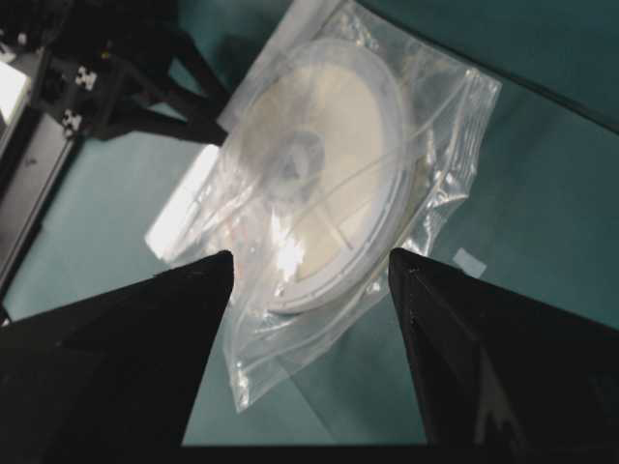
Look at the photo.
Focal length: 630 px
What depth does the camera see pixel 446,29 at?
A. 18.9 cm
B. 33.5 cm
B
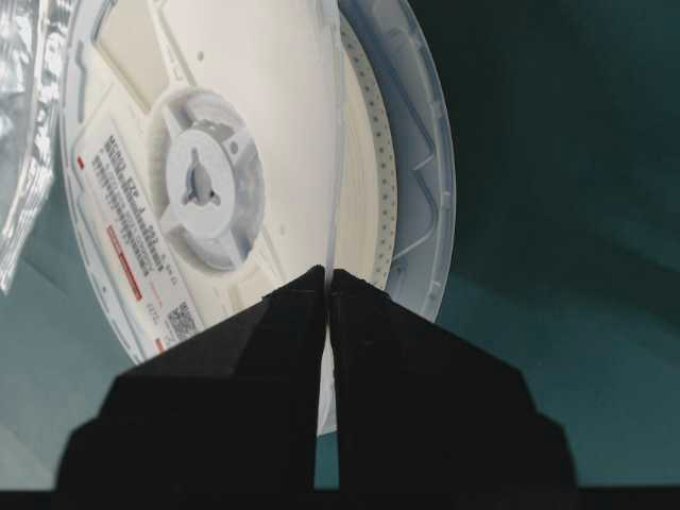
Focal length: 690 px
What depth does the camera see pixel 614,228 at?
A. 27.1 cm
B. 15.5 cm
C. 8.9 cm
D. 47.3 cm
B
